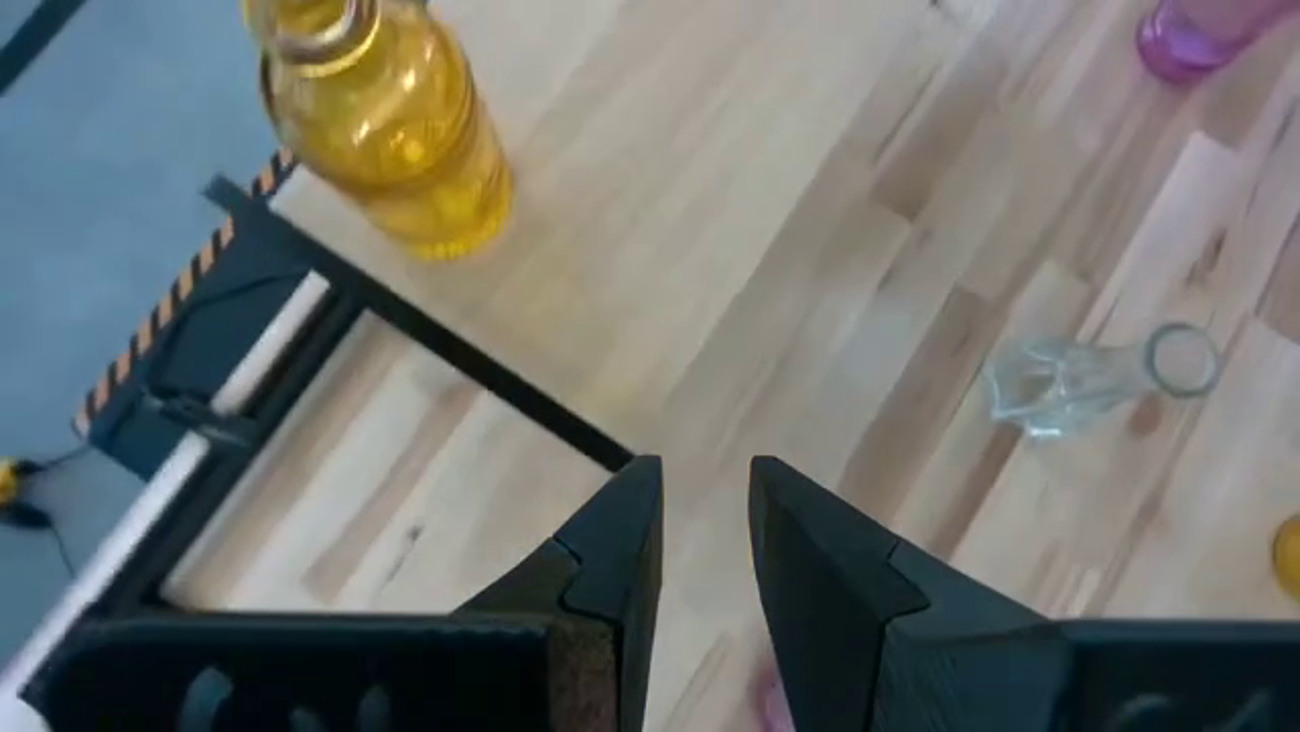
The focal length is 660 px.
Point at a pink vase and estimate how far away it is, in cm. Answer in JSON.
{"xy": [1193, 33], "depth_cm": 44.4}
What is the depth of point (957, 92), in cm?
46.6
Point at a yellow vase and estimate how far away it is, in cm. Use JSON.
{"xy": [376, 112], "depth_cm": 19.5}
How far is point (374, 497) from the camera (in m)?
0.417
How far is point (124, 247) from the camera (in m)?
1.300
